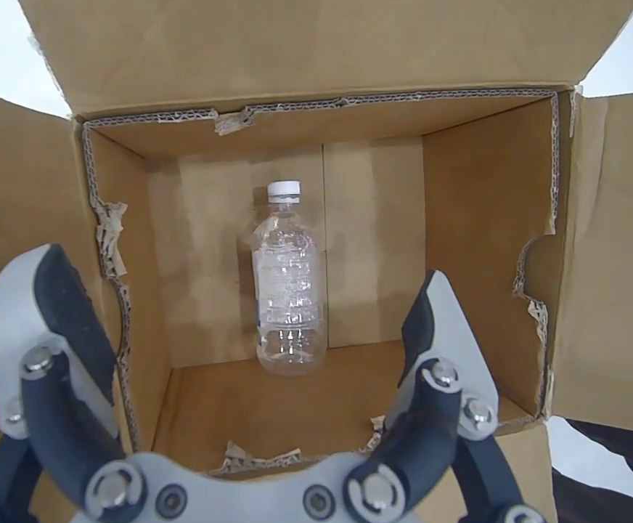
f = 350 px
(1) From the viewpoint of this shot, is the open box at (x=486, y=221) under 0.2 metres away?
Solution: No.
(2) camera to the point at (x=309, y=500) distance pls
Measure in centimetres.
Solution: Its depth is about 6.0 centimetres.
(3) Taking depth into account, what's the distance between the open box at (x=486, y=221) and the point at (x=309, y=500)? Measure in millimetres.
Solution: About 304 millimetres apart.
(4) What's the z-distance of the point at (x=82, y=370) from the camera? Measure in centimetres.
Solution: The depth is 8.0 centimetres.
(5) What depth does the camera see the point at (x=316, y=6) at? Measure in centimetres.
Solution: It's roughly 15.6 centimetres from the lens.
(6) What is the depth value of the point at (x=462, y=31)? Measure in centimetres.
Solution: The point at (x=462, y=31) sits about 18.6 centimetres away.
